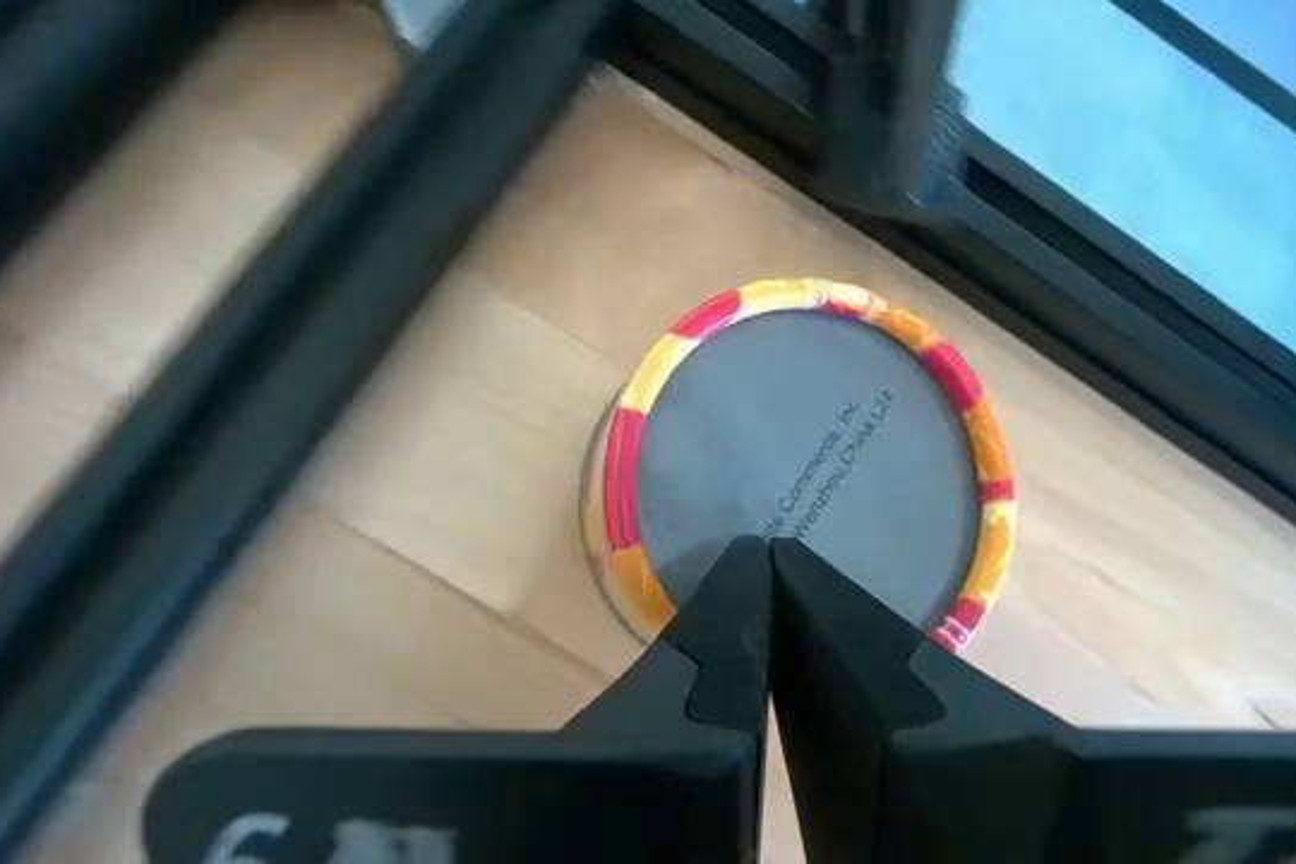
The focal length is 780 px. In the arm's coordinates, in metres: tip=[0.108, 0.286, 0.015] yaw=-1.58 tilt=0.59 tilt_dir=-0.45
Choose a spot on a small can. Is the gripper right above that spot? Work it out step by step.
Small can: at (800, 476)
Where the gripper would land: (709, 576)
Gap right in the image: about 0.012 m
Gap up in the image: about 0.016 m
Image right, in the arm's axes = (cos(yaw), sin(yaw)) = (cos(-1.58), sin(-1.58)) = (-0.009, -1.000)
Image up, in the arm's axes = (-sin(yaw), cos(yaw)) = (1.000, -0.009)
Move = gap right * image right + gap up * image up = 0.012 * (-0.009, -1.000) + 0.016 * (1.000, -0.009) = (0.016, -0.012) m
New position = tip + move = (0.108, 0.286) + (0.016, -0.012) = (0.124, 0.274) m
Distance to move = sqrt(0.016^2 + (-0.012)^2) = 0.02000 m
Lined up (within 0.02 m)? 0.02000 >= 0.02, so no
